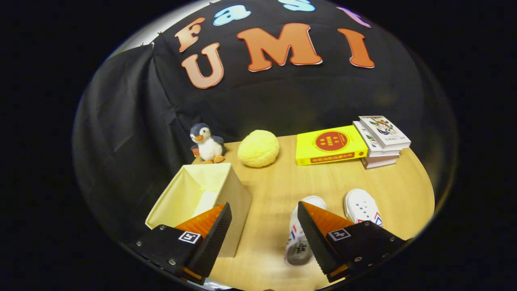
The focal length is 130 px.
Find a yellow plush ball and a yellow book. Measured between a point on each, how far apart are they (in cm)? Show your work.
Yellow plush ball: pixel (259, 148), depth ≈ 47.5 cm
Yellow book: pixel (333, 144), depth ≈ 44.8 cm
Difference in the image plane ≈ 27.5 cm
Depth difference = 47.5 - 44.8 = 2.7 cm
Straight-line distance = √(difference in the image plane² + depth difference²) = √(27.5² + 2.7²) = 27.6 cm
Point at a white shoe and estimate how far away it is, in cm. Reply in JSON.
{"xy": [361, 210], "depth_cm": 22.1}
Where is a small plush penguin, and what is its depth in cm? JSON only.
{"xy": [211, 142], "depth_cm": 59.9}
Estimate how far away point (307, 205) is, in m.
0.127
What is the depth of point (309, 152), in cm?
46.8
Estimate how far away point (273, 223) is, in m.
0.314
